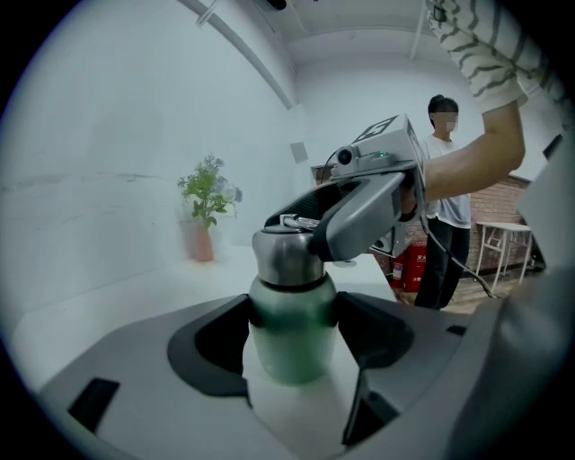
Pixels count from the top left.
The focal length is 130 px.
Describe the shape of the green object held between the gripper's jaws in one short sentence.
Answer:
It is roughly cylindrical with a rounded bottom edge.
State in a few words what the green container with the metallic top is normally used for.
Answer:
Holding drinks
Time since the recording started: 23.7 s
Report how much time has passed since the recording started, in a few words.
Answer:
23.7 seconds
In terms of depth, which comes first from the camera: the steel lid @ x=286, y=256 or the point @ x=398, y=270?
Answer:
That would be the steel lid.
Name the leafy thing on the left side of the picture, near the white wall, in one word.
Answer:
Plant
